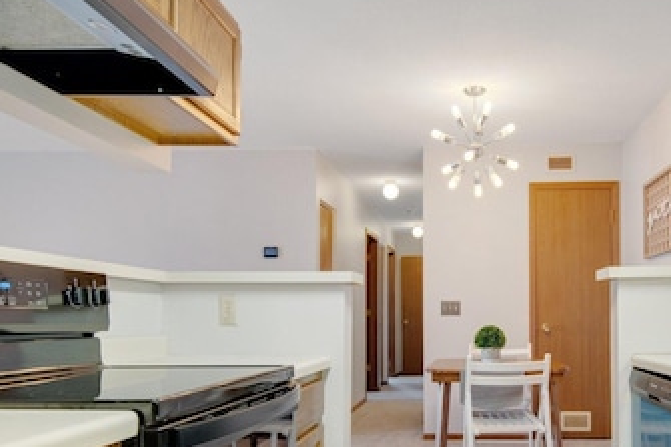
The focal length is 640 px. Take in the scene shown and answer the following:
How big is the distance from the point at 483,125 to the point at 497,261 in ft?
3.80

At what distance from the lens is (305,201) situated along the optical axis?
212 inches

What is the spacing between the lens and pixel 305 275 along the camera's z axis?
2.24m

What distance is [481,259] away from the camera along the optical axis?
498 centimetres

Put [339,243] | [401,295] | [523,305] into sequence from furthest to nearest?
[401,295]
[339,243]
[523,305]

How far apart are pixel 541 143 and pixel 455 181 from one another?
3.58 feet

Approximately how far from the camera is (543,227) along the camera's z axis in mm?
4925

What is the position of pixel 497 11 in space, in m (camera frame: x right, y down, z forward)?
(0.73, -0.93, 2.89)

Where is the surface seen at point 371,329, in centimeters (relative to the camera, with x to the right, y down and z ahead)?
(48, 136, 814)

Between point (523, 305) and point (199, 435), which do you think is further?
point (523, 305)

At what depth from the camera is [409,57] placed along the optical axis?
136 inches

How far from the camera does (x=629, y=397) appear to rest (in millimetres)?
1986

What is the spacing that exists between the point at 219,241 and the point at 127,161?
2.92 metres

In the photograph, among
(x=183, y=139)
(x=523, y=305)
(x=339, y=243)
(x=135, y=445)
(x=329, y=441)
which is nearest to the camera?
(x=135, y=445)

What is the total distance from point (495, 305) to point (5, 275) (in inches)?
155

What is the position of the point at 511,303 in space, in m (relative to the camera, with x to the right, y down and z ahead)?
(1.39, 0.63, 4.88)

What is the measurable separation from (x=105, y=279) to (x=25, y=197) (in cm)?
432

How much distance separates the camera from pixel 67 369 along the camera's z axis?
1.63 m

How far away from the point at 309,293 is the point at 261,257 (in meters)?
3.15

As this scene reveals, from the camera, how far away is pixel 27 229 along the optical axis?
5816 mm

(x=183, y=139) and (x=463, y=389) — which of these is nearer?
(x=183, y=139)

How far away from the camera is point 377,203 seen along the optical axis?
8190 mm

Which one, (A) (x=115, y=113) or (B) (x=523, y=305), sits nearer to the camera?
(A) (x=115, y=113)
